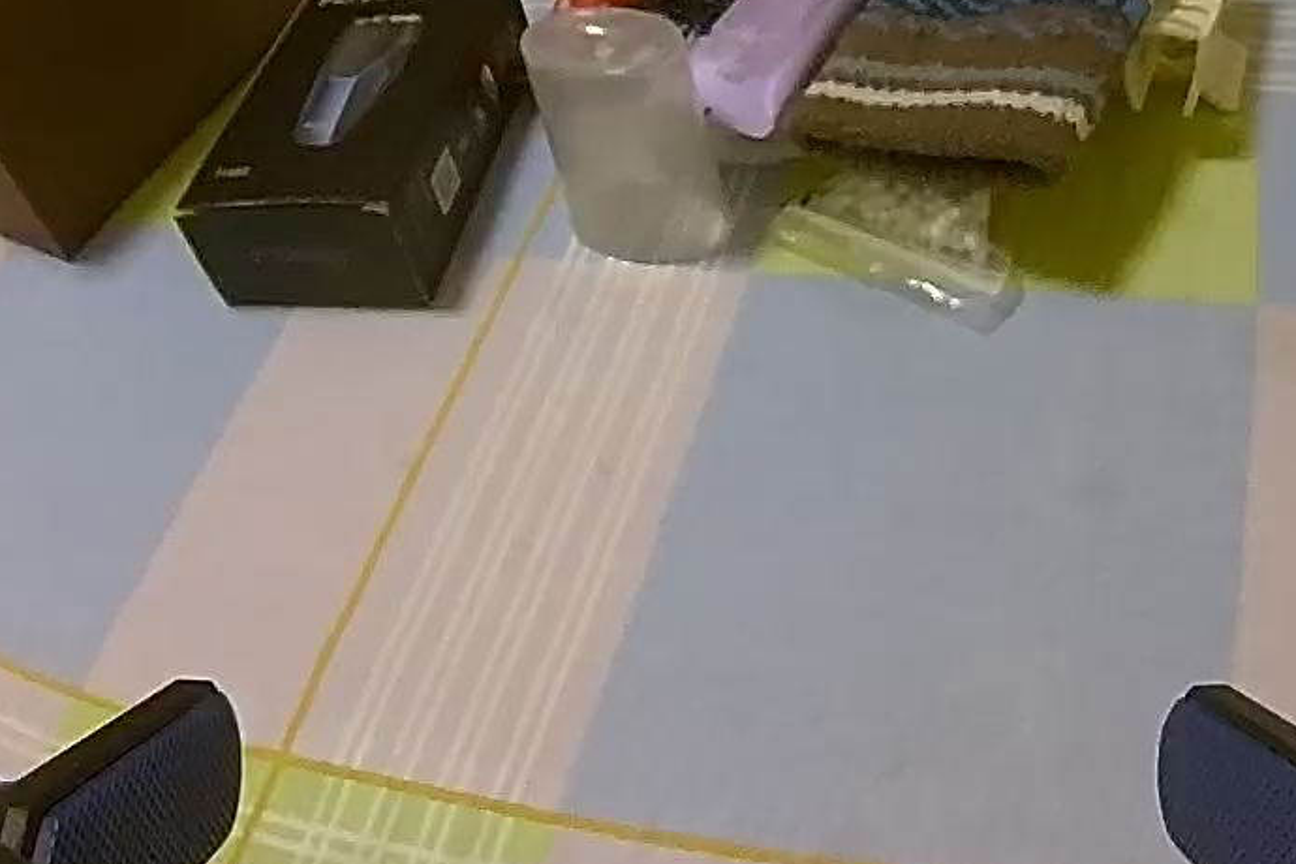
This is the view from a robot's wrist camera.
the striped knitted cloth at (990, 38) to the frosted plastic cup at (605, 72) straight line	10.9 centimeters
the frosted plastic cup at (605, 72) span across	4.4 centimeters
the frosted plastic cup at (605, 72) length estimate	7.9 centimeters
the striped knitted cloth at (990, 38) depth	38.7 centimeters
